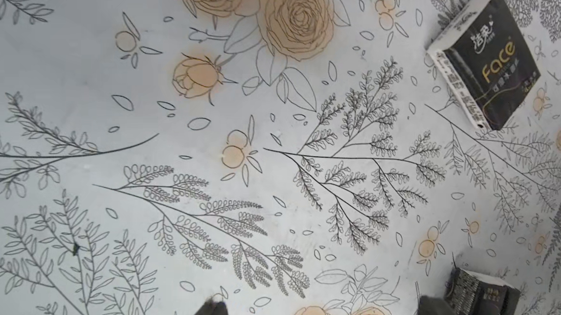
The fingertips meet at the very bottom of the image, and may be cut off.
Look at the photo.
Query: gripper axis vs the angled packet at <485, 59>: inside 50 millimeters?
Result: no
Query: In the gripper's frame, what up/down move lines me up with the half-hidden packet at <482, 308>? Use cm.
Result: It's 9.9 centimeters down.
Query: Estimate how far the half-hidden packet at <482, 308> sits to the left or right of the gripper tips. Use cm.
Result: Should be 10.5 centimeters to the right.
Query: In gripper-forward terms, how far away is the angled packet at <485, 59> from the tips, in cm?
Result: The angled packet at <485, 59>: 11.6 centimeters.
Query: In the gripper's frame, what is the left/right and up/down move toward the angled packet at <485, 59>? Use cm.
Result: Go 9.5 centimeters to the right and 3.9 centimeters up.
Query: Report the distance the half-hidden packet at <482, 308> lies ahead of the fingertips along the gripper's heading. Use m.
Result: Estimated 0.073 meters.
